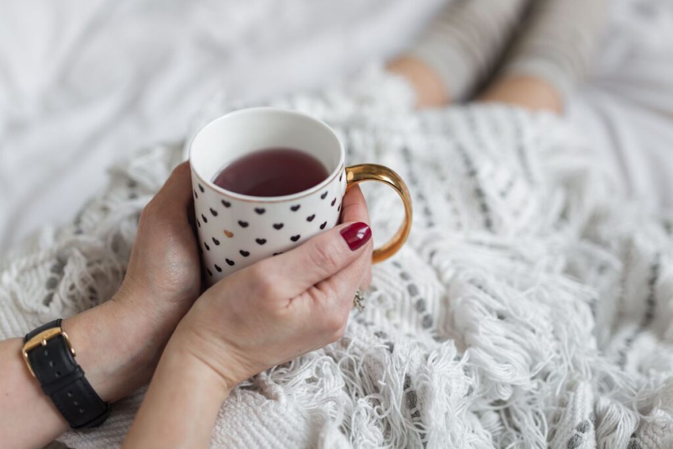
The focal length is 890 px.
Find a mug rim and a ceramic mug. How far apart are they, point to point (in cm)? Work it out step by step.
Mug rim: at (269, 198), depth ≈ 45.8 cm
Ceramic mug: at (274, 216), depth ≈ 46.2 cm
Gap in the image plane ≈ 1.0 cm
Depth gap = 46.2 - 45.8 = 0.4 cm
Straight-line distance = sqrt(gap in the image plane^2 + depth gap^2) = sqrt(1.0^2 + 0.4^2) = 1.1 cm
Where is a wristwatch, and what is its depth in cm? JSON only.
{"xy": [63, 375], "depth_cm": 49.7}
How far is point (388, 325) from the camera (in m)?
0.566
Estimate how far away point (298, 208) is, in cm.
46.2
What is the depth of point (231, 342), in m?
0.486
